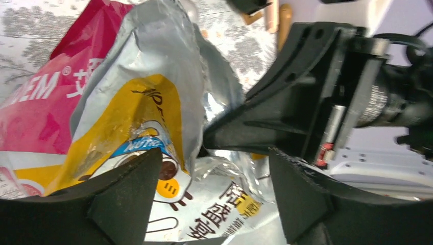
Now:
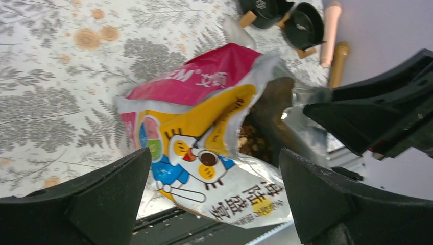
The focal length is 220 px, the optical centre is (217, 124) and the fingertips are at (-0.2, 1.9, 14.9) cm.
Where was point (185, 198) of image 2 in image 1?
[152, 232]
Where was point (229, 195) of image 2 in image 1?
[205, 207]
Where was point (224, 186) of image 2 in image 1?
[194, 199]
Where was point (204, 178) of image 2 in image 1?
[167, 198]
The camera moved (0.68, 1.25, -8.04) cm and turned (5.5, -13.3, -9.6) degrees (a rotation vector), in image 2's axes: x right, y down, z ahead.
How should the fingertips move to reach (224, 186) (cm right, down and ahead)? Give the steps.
Match in image 1: (194, 199)
Lens distortion: small
Without the rotation = (194, 199) rotated by (-5.5, 13.3, 9.6) degrees = (231, 222)
Disparity in y = 222 − 186 = 36 px
Pixels from centre = 222 − 124 = 98 px
Depth = (focal length × move down − pixels from centre × move ahead) / disparity = (220 × 1.25 − 98 × (-8.04)) / 36 = (275 − (-787.92)) / 36 = 1062.92 / 36 = 29.5 cm
Right of the camera = (x − centre x) × depth / focal length = (224 − 217) × 29.5 / 220 = 0.9 cm
Down from the camera = (y − centre y) × depth / focal length = (186 − 124) × 29.5 / 220 = 8.3 cm
From the fingertips = (right, down, depth) − fingertips = (0.9, 8.3, 29.5) − (-0.2, 1.9, 14.9) = (1.1, 6.4, 14.6) cm
Would the fingertips close on that exact spot? no
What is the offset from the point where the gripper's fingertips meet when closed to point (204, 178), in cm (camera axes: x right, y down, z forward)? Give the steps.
Match in image 1: (167, 198)
Lens distortion: small
Without the rotation = (167, 198) rotated by (-5.5, 13.3, 9.6) degrees = (205, 214)
Disparity in y = 214 − 178 = 36 px
Pixels from centre = 214 − 124 = 90 px
Depth = (focal length × move down − pixels from centre × move ahead) / disparity = (220 × 1.25 − 90 × (-8.04)) / 36 = (275 − (-723.6)) / 36 = 998.6 / 36 = 27.7 cm
Right of the camera = (x − centre x) × depth / focal length = (204 − 217) × 27.7 / 220 = -1.6 cm
Down from the camera = (y − centre y) × depth / focal length = (178 − 124) × 27.7 / 220 = 6.8 cm
From the fingertips = (right, down, depth) − fingertips = (-1.6, 6.8, 27.7) − (-0.2, 1.9, 14.9) = (-1.4, 4.9, 12.8) cm
Would the fingertips close on that exact spot? no
